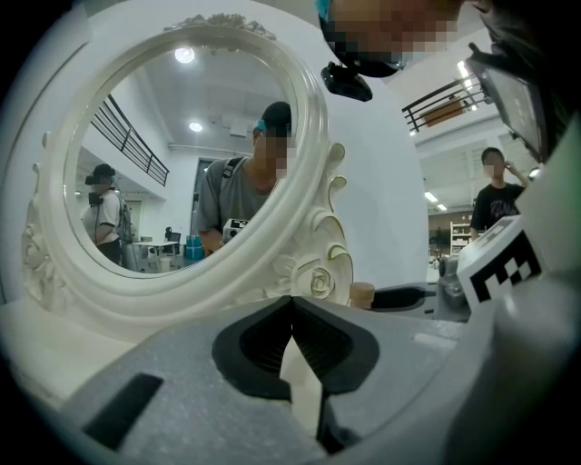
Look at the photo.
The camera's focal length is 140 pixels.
is the camera less than 7 cm away from the cork near (361,295)
(Y/N)

N.

What distance separates the spot at (299,189) from the camera? Measure in cm. No need to be exact. Tell me briefly.

Somewhere near 17 cm.

camera to the spot at (267,212) distance pls
Measure in cm. No need to be exact. Tell me briefly.

It's 15 cm away.

What is the distance between the camera and the spot at (241,144)? Measure in cm. No need to be exact. Tell me briefly.

Close to 432 cm.

